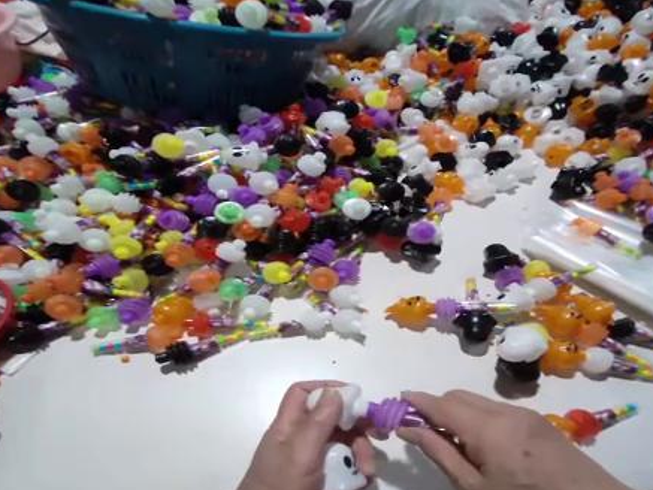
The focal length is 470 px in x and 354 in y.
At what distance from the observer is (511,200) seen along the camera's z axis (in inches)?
25.45

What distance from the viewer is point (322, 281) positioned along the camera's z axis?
0.472 metres

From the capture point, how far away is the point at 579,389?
0.412m

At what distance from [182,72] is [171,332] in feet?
1.247

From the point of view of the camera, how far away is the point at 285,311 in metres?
0.487

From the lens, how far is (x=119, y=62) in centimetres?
57.6

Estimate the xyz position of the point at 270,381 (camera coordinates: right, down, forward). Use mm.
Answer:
(-52, 168, 421)

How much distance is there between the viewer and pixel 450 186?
24.97 inches

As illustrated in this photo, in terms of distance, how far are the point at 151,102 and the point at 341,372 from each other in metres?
0.475

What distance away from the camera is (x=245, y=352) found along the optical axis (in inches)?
17.77

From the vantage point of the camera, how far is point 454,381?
1.381 feet

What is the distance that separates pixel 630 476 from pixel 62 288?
0.556m

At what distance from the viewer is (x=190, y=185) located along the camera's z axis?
55.6 centimetres

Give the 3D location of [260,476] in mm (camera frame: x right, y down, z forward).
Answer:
(-41, 188, 267)

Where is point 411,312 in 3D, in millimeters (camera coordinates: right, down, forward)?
(85, 91, 463)
